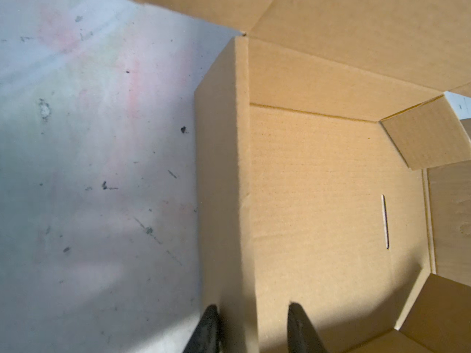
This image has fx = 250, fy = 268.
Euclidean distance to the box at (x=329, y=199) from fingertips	92mm.
